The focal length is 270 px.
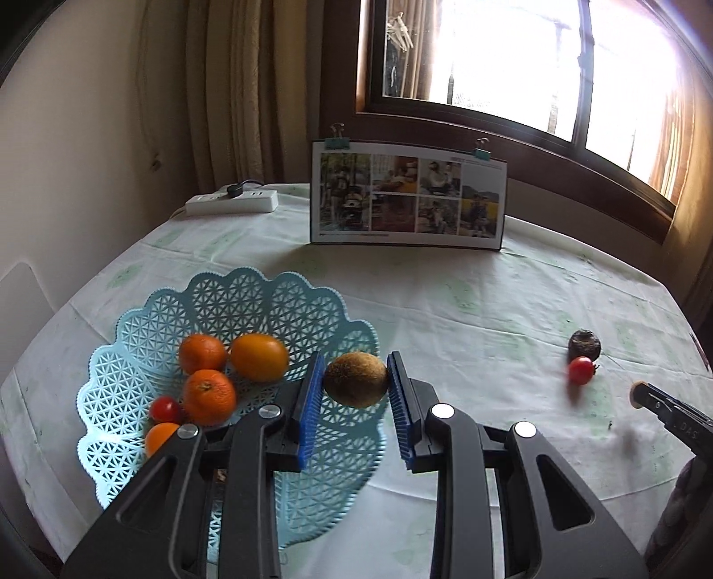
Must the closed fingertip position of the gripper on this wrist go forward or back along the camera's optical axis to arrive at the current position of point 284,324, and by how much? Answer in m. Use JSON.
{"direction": "forward", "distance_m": 0.088}

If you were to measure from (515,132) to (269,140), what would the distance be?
0.75 meters

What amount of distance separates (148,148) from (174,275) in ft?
1.87

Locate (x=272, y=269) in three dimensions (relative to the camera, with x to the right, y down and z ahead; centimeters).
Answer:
(-9.9, -2.6, 32.0)

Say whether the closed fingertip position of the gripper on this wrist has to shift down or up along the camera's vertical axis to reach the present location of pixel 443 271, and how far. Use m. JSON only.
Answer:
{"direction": "up", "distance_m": 0.060}

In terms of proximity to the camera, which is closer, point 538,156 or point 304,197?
point 304,197

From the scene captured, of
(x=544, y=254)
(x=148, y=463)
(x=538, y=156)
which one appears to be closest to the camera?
(x=148, y=463)

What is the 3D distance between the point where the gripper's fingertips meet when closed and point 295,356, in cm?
9.2

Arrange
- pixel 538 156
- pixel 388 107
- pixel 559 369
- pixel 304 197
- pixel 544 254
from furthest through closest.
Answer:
pixel 388 107 > pixel 538 156 > pixel 304 197 > pixel 544 254 > pixel 559 369

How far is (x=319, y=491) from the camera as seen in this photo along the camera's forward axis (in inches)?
4.57

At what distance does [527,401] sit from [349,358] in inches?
7.13

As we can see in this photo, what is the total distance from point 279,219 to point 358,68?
561 mm

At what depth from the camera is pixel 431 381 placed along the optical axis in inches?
8.20

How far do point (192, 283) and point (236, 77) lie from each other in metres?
0.67

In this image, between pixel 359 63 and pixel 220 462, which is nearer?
pixel 220 462

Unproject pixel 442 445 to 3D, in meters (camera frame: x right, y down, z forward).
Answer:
(0.025, 0.044, 0.066)

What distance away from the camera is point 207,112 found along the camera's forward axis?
0.59 metres

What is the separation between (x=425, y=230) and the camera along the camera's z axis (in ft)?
1.23

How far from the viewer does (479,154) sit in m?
0.34

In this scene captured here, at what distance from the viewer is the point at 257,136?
632 millimetres

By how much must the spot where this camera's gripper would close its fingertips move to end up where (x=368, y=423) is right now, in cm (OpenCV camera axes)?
(0.8, 3.7, 0.7)

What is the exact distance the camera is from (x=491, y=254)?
38.0 cm

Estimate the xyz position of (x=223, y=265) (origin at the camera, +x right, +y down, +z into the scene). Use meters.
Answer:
(-0.167, -0.034, 0.324)

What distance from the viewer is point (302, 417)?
75 millimetres

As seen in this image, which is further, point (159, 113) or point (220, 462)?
point (159, 113)

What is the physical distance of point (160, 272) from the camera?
308 millimetres

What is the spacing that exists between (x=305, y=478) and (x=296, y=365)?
0.299 feet
